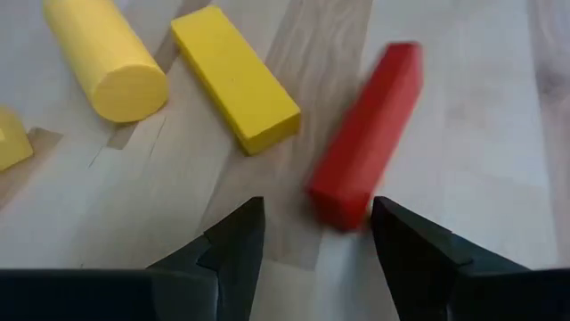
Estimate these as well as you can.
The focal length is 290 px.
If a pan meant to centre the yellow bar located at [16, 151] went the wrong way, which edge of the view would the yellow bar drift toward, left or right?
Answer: Left.
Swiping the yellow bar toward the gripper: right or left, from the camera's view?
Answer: Right.
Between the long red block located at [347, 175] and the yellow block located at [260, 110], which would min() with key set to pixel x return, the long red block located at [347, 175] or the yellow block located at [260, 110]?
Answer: The yellow block.
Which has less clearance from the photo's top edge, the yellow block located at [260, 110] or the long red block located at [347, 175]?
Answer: The yellow block.
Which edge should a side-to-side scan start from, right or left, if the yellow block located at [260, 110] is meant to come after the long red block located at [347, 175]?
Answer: Right.
